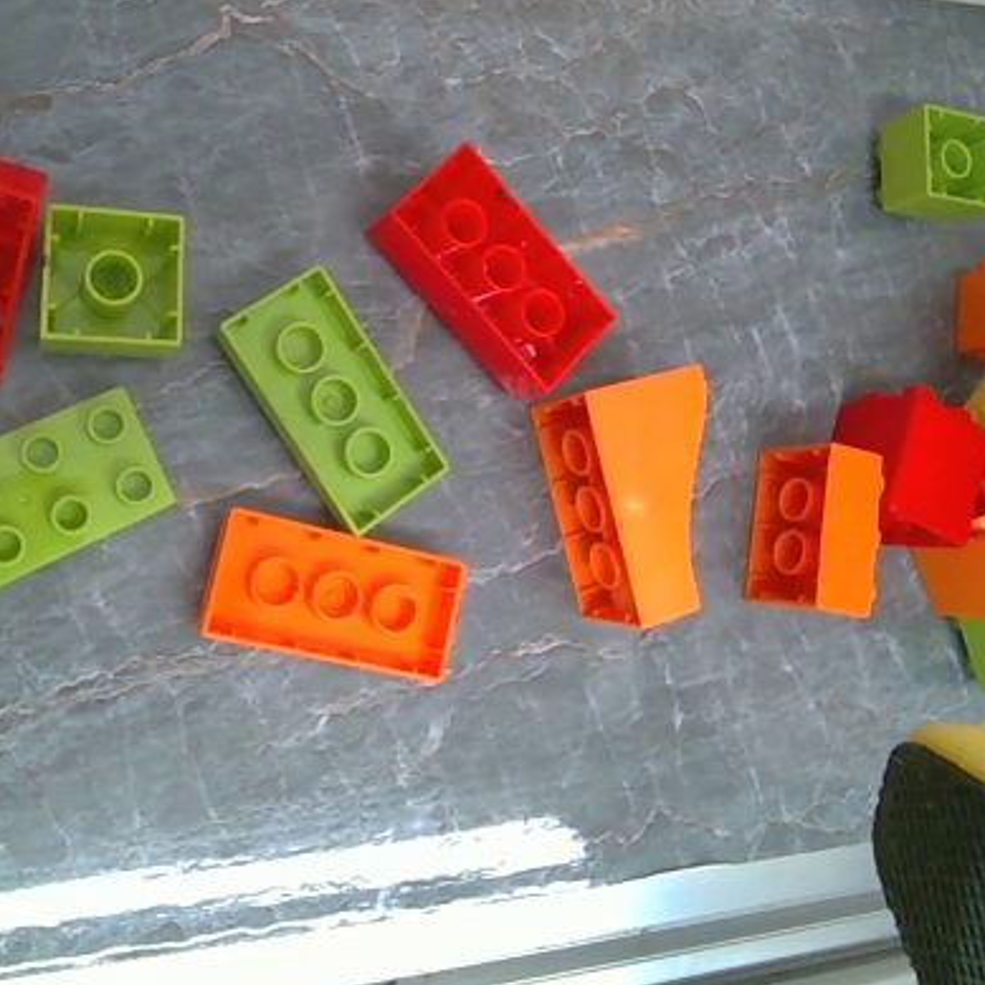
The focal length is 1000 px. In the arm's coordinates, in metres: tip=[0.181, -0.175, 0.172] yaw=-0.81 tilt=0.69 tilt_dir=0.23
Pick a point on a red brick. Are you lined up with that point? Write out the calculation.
Red brick: pixel (492, 267)
Going straight down, the gripper lands at: (151, 629)
Gap right in the picture ~ 0.087 m
Gap up in the picture ~ 0.094 m
Picture right, in the arm's axes = (cos(yaw), sin(yaw)) = (cos(-0.81), sin(-0.81)) = (0.689, -0.724)
Picture up, in the arm's axes = (-sin(yaw), cos(yaw)) = (0.724, 0.689)
Move = gap right * picture right + gap up * picture up = 0.087 * (0.689, -0.724) + 0.094 * (0.724, 0.689) = (0.128, 0.002) m
New position = tip + move = (0.181, -0.175) + (0.128, 0.002) = (0.309, -0.173) m
Length of the move = sqrt(0.128**2 + 0.002**2) = 0.128 m
Lined up (within 0.02 m)? 0.128 >= 0.02, so no
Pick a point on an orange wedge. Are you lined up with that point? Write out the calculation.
Orange wedge: pixel (624, 489)
Going straight down, the gripper lands at: (151, 629)
Gap right in the picture ~ 0.115 m
Gap up in the picture ~ 0.033 m
Picture right, in the arm's axes = (cos(yaw), sin(yaw)) = (cos(-0.81), sin(-0.81)) = (0.689, -0.724)
Picture up, in the arm's axes = (-sin(yaw), cos(yaw)) = (0.724, 0.689)
Move = gap right * picture right + gap up * picture up = 0.115 * (0.689, -0.724) + 0.033 * (0.724, 0.689) = (0.103, -0.061) m
New position = tip + move = (0.181, -0.175) + (0.103, -0.061) = (0.284, -0.236) m
Length of the move = sqrt(0.103**2 + (-0.061)**2) = 0.120 m
Lined up (within 0.02 m)? 0.120 >= 0.02, so no
